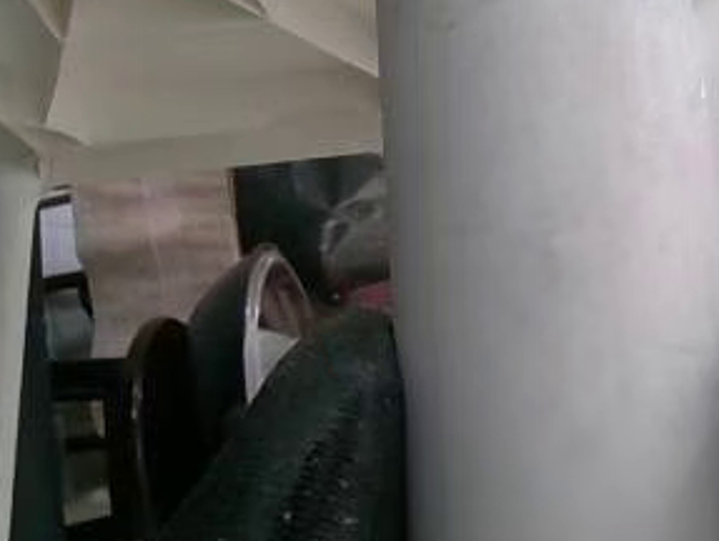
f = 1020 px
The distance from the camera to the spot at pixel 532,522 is 7.5 cm.
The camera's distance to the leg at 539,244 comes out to 8.0 cm.
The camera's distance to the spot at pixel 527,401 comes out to 7.7 cm.
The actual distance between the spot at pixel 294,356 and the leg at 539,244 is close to 2.5 cm.
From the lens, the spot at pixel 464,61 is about 8.2 cm away.
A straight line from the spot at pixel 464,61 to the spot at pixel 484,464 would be 3.2 cm long.
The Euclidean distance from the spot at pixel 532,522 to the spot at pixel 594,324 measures 1.6 cm.
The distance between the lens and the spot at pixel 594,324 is 7.8 cm.
